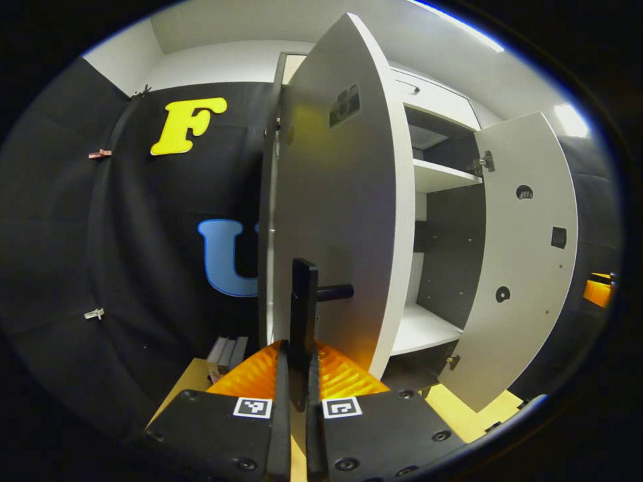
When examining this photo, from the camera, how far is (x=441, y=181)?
501 mm

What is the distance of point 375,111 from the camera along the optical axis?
0.10m

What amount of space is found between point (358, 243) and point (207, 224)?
0.70 meters

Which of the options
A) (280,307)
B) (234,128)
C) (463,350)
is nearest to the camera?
(280,307)

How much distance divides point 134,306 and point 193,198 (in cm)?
57.7

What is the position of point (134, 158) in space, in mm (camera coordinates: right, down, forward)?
(-710, -377, 531)

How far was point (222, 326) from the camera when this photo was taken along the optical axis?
728 millimetres

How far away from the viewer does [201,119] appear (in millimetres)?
617

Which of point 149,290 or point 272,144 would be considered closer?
point 272,144

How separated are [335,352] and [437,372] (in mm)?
652

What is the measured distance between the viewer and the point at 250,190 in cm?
71.3

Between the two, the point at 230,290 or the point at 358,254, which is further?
the point at 230,290

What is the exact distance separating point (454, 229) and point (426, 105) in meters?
0.40

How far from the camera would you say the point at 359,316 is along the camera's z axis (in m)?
0.12

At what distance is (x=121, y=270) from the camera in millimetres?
555

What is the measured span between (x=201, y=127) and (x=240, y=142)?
0.619 ft

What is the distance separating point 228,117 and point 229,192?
364 mm

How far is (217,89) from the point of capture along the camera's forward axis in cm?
62.1

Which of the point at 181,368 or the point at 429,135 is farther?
the point at 181,368

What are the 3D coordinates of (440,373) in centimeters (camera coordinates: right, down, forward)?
(38.5, 45.6, 46.3)

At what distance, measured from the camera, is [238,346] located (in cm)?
54.1

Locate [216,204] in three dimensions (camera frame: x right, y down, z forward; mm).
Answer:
(-366, -149, 681)

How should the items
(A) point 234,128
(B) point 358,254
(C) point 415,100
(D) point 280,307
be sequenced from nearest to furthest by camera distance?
1. (B) point 358,254
2. (D) point 280,307
3. (C) point 415,100
4. (A) point 234,128
